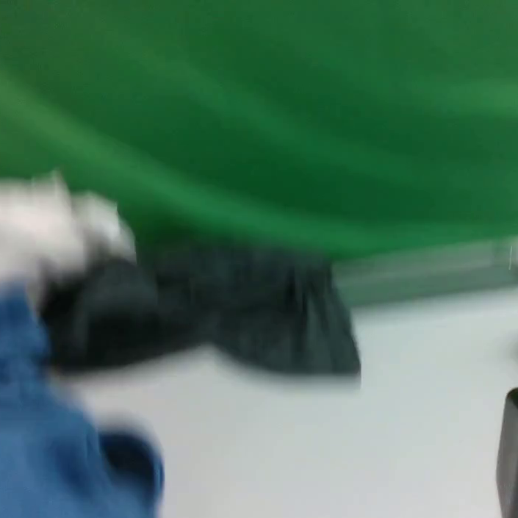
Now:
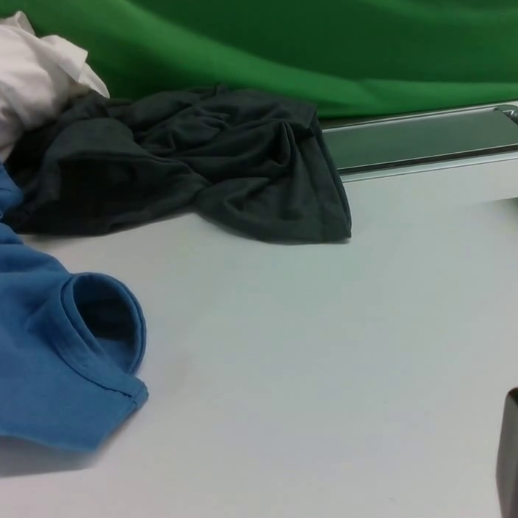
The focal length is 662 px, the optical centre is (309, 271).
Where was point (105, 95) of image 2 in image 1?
[132, 249]
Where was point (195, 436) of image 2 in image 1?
out of view
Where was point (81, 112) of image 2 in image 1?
[111, 267]
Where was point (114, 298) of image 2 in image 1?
[135, 445]
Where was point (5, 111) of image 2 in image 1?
[42, 267]
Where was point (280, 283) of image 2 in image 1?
[292, 426]
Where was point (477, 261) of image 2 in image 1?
[481, 402]
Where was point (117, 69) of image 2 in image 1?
[145, 225]
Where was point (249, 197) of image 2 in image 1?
[263, 338]
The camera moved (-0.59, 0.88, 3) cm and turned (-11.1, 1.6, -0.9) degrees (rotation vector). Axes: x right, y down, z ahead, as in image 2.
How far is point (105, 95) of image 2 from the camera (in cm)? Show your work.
In image 1: (132, 249)
Lens distortion: small
With the camera's turn undone = (132, 249) rotated by (11.1, -1.6, 0.9) degrees = (108, 114)
Parallax in y = 114 - 95 = 19 px
Pixels from centre = 114 - 271 = -157 px
Depth = (focal length * move down - pixels from centre * move ahead) / parallax = (662 * 0.88 - (-157) * 3) / 19 = (582.56 - (-471)) / 19 = 1053.56 / 19 = 55.5 cm
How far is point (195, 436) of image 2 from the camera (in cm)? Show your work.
In image 1: out of view, so can't triangulate
Depth by eye ≈ 31.8 cm
